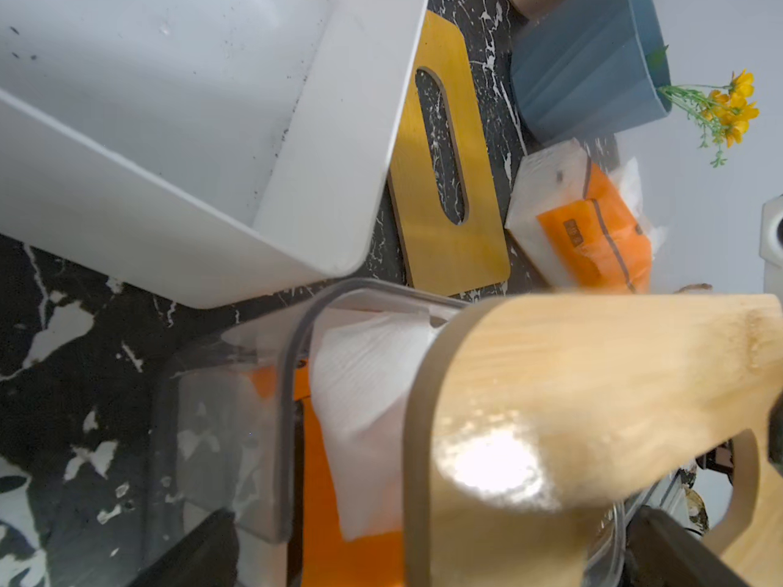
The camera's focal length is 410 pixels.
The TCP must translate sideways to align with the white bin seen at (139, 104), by 12 cm left.
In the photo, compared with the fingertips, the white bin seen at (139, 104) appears higher.
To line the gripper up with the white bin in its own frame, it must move 8 cm up.
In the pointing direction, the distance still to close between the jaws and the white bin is 12 cm.
